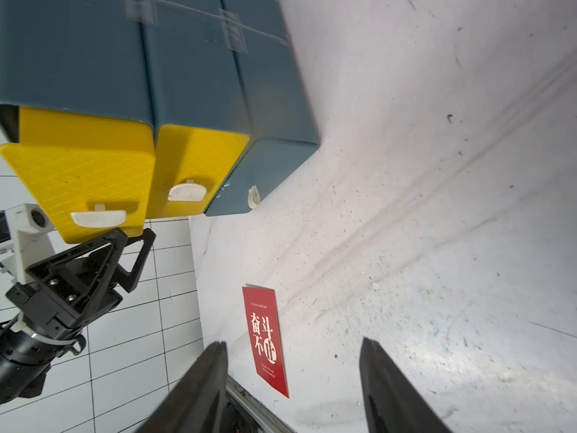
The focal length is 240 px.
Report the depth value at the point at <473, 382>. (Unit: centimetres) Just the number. 15.3
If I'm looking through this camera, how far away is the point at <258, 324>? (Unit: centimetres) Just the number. 39.6
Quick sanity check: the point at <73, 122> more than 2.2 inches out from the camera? yes
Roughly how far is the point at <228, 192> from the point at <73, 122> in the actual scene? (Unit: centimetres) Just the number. 16.2
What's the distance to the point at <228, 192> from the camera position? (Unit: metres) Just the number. 0.291
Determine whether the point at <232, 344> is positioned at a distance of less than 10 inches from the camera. no
